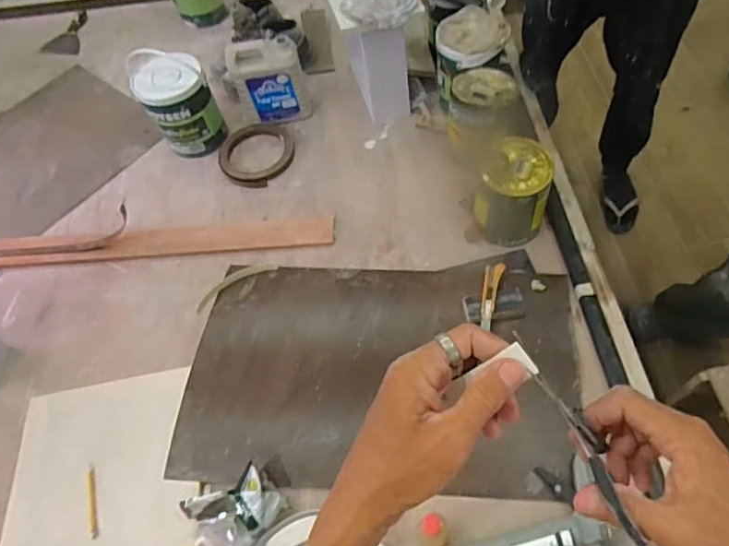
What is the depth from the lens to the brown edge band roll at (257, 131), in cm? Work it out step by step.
Opposite edges: (217, 155), (294, 155)
Actual size across the view ~ 20.4 cm
Size in the image = 294 - 217 = 77 px
Focal length ~ 540 px
Distance = focal length * actual size / size in the image = 540 * 20.4 / 77 = 143.1 cm
